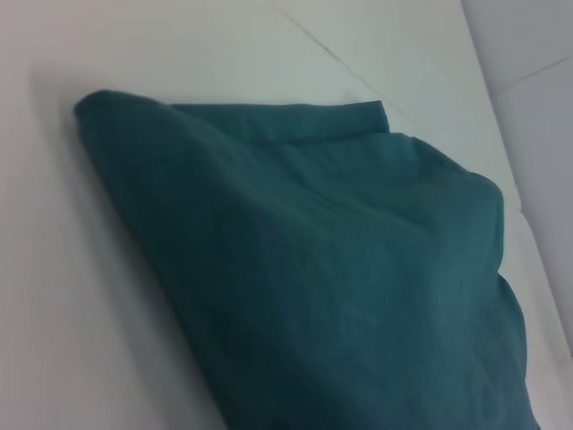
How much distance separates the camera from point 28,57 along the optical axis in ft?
0.576

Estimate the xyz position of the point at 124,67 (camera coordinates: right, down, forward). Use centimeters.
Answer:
(-5.9, -5.7, 20.9)

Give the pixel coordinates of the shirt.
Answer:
(340, 270)

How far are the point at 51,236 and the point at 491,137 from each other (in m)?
0.650

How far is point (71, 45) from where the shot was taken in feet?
0.629

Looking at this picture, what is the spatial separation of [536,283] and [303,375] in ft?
1.706

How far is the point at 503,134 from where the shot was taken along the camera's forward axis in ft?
2.501

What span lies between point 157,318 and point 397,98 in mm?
334

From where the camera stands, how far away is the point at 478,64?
809 mm

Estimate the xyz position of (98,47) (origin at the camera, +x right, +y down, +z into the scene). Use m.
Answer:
(-0.066, -0.062, 0.202)

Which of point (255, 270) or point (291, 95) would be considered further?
point (291, 95)

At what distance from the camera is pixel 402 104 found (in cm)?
46.0

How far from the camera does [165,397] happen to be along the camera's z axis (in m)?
0.173

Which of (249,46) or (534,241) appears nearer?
(249,46)

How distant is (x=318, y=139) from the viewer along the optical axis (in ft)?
0.962

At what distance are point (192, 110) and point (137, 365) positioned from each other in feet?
0.343

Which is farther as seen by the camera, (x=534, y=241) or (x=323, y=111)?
(x=534, y=241)

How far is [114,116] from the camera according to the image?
0.181 metres
